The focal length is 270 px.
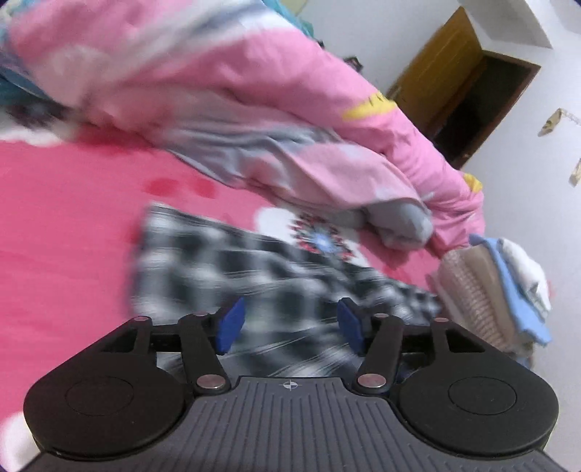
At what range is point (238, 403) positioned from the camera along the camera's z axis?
51 millimetres

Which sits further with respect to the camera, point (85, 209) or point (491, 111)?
point (491, 111)

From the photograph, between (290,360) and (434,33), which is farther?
(434,33)

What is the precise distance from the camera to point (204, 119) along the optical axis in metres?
0.39

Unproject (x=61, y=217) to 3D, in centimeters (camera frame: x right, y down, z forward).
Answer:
(-25.2, -2.3, 21.7)

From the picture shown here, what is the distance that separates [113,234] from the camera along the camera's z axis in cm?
25.2

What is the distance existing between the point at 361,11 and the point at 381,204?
7.489 feet

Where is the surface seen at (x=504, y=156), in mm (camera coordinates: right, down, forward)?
(1535, -596, 1455)

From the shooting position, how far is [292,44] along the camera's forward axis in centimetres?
33.9

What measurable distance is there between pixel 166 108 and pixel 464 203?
80.2 centimetres

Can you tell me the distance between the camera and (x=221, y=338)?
0.321ft

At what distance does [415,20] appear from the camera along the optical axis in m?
1.68

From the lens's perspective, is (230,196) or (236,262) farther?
(230,196)

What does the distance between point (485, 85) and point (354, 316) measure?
9.548ft

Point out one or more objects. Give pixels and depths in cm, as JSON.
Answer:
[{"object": "wooden door", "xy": [458, 80], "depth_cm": 195.4}, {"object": "black-and-white plaid garment", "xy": [232, 269], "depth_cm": 29.6}, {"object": "pink bed sheet", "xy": [62, 232], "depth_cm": 20.8}]

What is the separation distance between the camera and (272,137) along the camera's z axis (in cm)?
42.5

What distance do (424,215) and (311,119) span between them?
0.29 metres

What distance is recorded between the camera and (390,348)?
0.250ft
